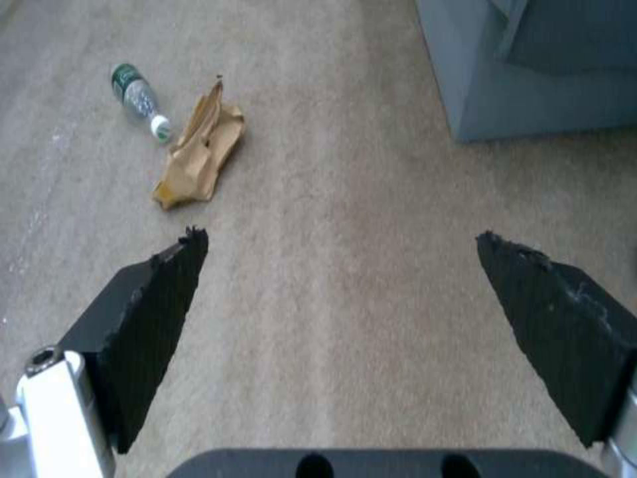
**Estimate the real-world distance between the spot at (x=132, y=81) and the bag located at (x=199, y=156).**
21.0 cm

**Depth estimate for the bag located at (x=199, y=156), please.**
52.0 cm

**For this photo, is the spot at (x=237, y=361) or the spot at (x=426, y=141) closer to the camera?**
the spot at (x=237, y=361)

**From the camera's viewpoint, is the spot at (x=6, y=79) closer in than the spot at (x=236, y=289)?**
nope

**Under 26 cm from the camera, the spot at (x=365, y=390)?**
nope

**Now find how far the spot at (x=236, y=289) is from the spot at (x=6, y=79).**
77.1 cm

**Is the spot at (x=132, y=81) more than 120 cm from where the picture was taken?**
nope

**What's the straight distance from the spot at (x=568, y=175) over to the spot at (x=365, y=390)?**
38.1 cm

